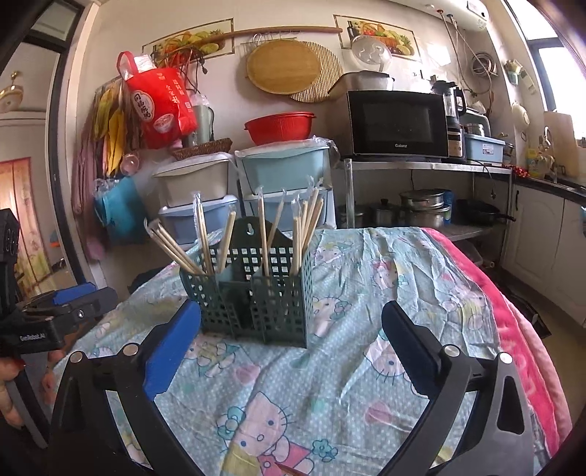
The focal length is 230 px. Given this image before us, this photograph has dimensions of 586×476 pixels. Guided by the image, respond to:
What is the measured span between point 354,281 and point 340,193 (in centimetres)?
80.9

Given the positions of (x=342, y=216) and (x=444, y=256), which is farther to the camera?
(x=342, y=216)

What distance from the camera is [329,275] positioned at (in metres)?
0.445

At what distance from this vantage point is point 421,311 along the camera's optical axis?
0.284 meters

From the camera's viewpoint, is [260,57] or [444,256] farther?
[260,57]

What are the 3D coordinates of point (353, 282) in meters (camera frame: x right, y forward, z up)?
(0.117, 0.409, -0.078)

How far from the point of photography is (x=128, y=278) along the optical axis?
116.9cm

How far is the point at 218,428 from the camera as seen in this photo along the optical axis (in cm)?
16.2

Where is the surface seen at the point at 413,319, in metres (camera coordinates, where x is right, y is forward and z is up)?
(0.174, 0.273, -0.111)

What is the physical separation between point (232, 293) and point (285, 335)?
9.0cm

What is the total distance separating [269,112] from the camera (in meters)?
0.991

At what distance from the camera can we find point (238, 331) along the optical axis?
30.0 centimetres

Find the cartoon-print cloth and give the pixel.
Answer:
(385, 300)

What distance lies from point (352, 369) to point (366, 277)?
0.715ft

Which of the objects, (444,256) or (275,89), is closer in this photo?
(444,256)

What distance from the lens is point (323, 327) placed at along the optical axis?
1.005ft

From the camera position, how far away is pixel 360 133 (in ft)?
2.392

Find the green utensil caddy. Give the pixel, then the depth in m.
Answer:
(256,289), 0.263 m

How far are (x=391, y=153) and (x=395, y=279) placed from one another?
54.1 cm
